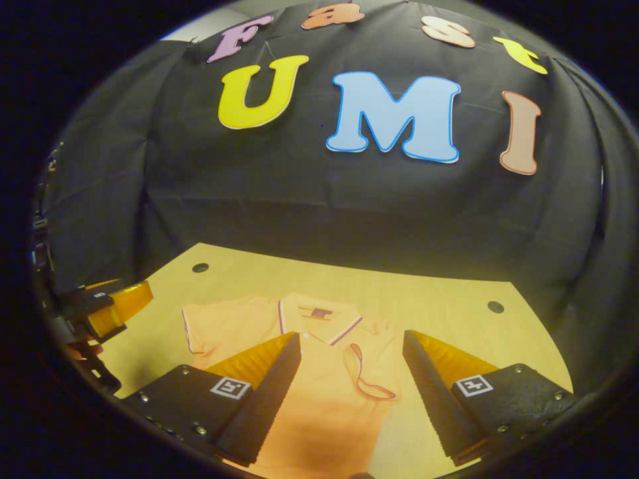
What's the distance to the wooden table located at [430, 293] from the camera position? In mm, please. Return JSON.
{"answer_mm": 467}
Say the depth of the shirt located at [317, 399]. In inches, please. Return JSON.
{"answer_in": 9}
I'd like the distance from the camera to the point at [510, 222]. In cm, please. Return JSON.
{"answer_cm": 43}
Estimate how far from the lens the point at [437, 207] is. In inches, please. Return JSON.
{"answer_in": 19}
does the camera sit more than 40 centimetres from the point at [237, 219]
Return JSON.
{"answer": true}
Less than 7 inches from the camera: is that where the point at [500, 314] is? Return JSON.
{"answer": false}
